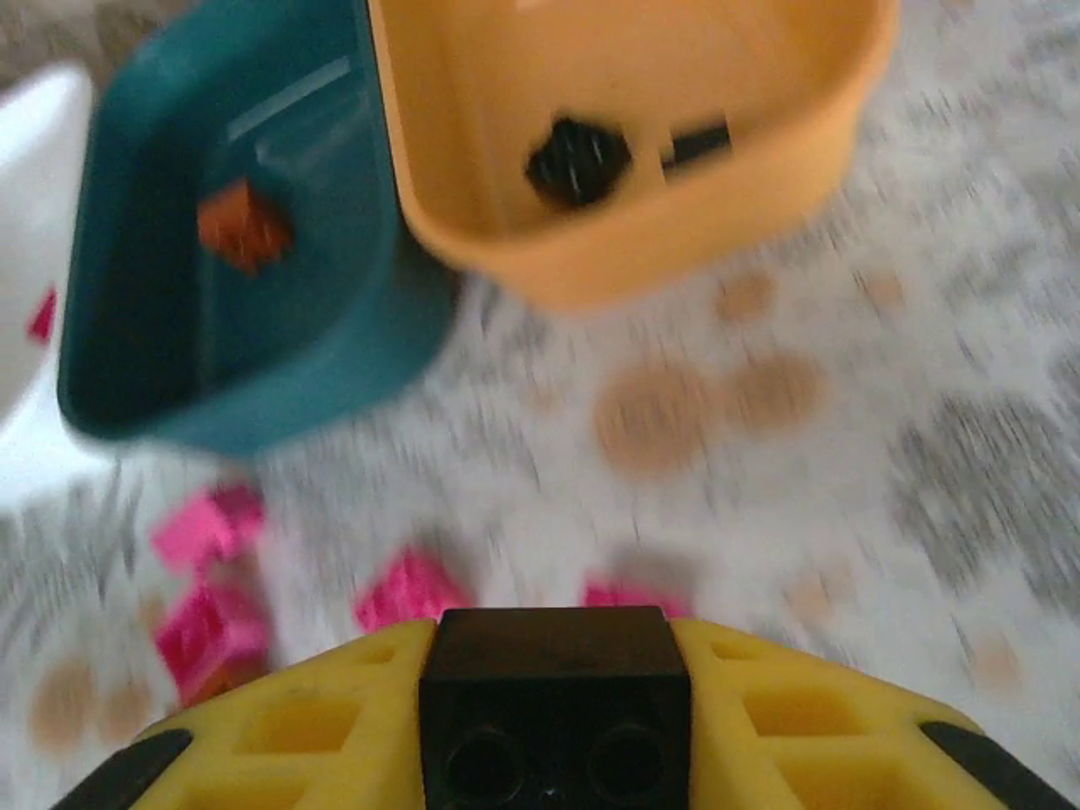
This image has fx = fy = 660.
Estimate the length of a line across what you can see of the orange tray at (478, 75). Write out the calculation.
Real size ≈ 15.5 cm
Opposite edges: (394, 155), (849, 155)
Apparent size = 849 - 394 = 455 px
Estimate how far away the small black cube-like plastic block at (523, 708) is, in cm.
7.0
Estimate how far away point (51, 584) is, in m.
0.323
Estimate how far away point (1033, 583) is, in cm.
17.8
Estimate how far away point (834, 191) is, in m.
0.238
